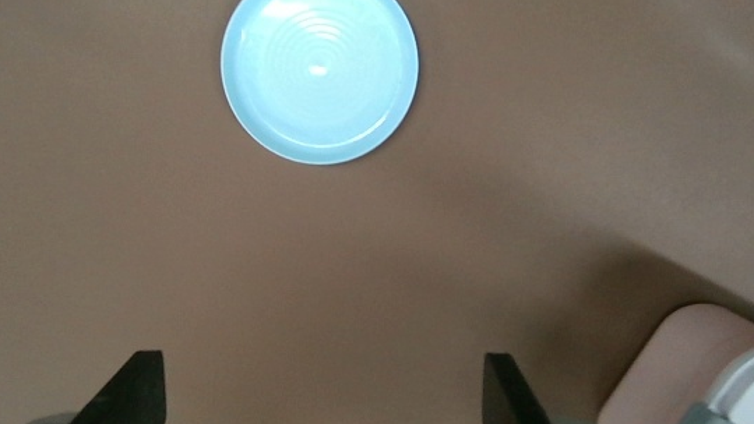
camera range to the blue plate: 51.7 cm
